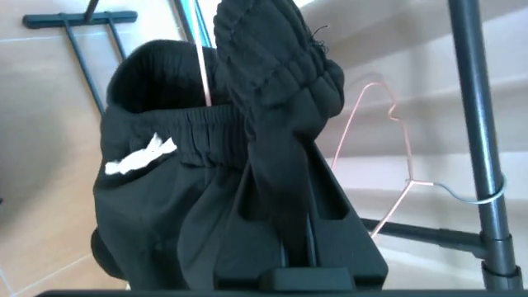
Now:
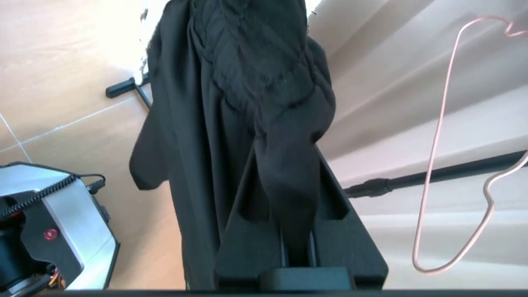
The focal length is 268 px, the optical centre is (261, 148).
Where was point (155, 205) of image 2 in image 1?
[63, 160]
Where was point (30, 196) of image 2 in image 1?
out of view
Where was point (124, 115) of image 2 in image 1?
[43, 54]
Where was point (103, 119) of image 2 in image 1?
[13, 50]
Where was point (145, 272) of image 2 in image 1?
[33, 229]
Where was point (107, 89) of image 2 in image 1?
[25, 17]
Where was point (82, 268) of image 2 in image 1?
out of view
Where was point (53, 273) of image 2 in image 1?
out of view
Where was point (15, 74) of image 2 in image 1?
out of view
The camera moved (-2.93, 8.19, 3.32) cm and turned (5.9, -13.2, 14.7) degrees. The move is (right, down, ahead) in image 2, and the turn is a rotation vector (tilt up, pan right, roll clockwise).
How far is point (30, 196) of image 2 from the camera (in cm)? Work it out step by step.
Same point in image 1: out of view, so can't triangulate
Depth ≈ 70.2 cm
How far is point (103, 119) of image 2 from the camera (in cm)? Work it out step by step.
Same point in image 1: (13, 50)
Lens distortion: small
Corrected for the turn = (13, 50) rotated by (-5.9, 13.2, -14.7) degrees = (102, 140)
Disparity in y = 140 − 119 = 21 px
Pixels from centre = 140 − 148 = -8 px
Depth = (focal length × move down − pixels from centre × move ahead) / disparity = (268 × 8.19 − (-8) × 3.32) / 21 = (2194.92 − (-26.56)) / 21 = 2221.48 / 21 = 105.8 cm
